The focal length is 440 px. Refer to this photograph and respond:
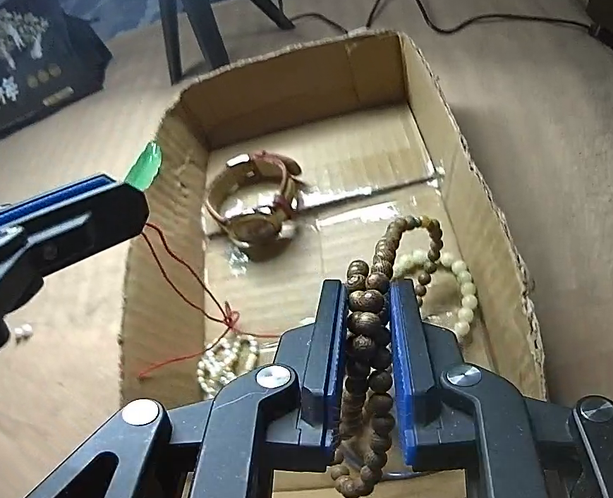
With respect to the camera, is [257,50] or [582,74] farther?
[257,50]

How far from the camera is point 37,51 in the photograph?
0.392 m

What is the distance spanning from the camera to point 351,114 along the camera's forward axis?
300 millimetres

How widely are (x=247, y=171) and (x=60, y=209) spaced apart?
17.5 cm

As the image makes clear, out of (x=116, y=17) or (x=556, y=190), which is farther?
(x=116, y=17)

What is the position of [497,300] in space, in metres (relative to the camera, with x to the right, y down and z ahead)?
(0.084, 0.025, 0.181)

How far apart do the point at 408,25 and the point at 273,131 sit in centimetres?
15.9

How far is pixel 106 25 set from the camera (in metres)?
0.565

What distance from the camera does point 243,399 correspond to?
3.15 inches

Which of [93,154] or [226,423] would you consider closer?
[226,423]

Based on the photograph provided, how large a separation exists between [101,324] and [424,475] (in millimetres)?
229

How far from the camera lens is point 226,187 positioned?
28.6 centimetres

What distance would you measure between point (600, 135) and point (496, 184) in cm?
9.0

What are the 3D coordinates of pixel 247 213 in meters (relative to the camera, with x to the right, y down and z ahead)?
(-0.034, -0.020, 0.248)

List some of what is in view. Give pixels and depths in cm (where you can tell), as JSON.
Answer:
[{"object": "tan-strapped watch", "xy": [253, 209], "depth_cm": 24.9}, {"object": "cream bead bracelet", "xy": [463, 285]}]

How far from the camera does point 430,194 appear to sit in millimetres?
251

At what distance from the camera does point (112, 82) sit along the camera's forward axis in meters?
0.443

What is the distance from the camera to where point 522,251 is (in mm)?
220
